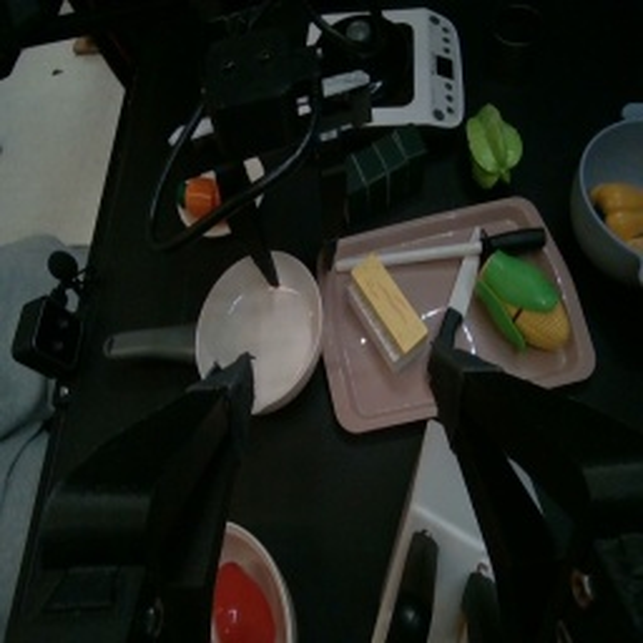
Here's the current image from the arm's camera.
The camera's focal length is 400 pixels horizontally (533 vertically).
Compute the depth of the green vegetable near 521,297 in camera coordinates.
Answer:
32.1 cm or so.
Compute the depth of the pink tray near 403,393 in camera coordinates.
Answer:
34.0 cm or so.
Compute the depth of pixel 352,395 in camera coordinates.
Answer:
34.4 cm or so.
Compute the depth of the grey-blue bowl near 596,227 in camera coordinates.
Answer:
32.7 cm or so.
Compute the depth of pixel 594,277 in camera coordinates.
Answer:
36.5 cm or so.
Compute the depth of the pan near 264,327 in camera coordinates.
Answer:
37.1 cm or so.
